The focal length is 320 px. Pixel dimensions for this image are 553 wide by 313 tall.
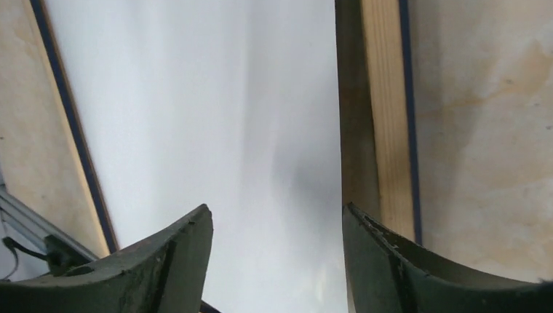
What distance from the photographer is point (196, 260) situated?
0.381ft

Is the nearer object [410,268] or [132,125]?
[410,268]

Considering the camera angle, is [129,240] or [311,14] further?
[129,240]

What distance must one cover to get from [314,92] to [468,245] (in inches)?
4.45

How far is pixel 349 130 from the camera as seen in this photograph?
173 mm

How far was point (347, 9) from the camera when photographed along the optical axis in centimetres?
15.7

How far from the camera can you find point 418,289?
65 millimetres

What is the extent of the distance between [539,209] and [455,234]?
0.121 ft

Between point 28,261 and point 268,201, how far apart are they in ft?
2.023

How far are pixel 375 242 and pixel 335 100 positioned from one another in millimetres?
97

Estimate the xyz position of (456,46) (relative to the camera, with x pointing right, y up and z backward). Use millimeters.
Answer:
(79, 48, -136)

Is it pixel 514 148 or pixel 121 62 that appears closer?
pixel 514 148

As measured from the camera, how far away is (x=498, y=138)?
13.5cm

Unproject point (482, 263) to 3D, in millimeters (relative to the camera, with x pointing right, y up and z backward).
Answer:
(103, -54, -151)

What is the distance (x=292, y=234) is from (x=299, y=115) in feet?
0.271

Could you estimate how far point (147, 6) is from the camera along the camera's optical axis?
0.238 metres

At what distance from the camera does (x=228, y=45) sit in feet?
0.671

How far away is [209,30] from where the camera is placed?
0.689 feet

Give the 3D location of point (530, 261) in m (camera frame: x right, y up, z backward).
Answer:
(0.117, -0.049, -0.139)

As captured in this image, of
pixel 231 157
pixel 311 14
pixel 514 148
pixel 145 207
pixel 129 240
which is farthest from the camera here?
pixel 129 240

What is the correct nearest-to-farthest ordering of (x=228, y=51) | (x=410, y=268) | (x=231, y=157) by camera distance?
(x=410, y=268) → (x=228, y=51) → (x=231, y=157)

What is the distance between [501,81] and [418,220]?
0.076 m

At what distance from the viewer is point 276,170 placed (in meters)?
0.209
